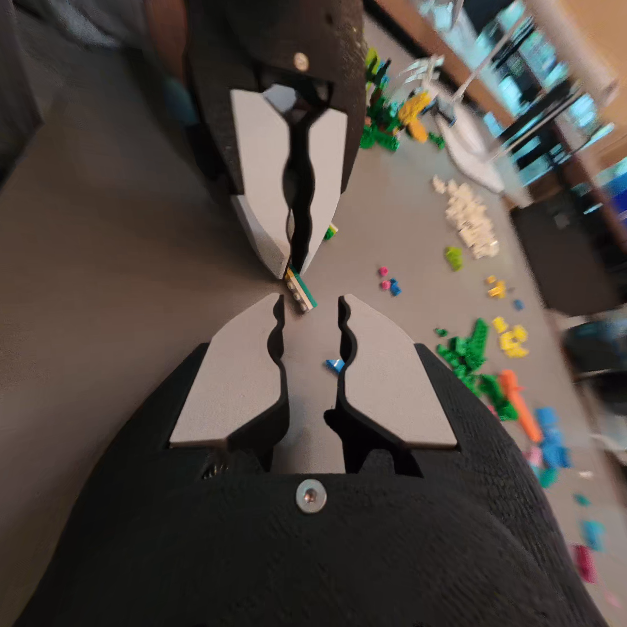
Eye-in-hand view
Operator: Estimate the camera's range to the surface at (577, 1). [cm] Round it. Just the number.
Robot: 35
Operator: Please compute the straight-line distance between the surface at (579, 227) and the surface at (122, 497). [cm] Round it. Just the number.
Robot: 73
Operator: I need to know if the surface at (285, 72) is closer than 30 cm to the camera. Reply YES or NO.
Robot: YES
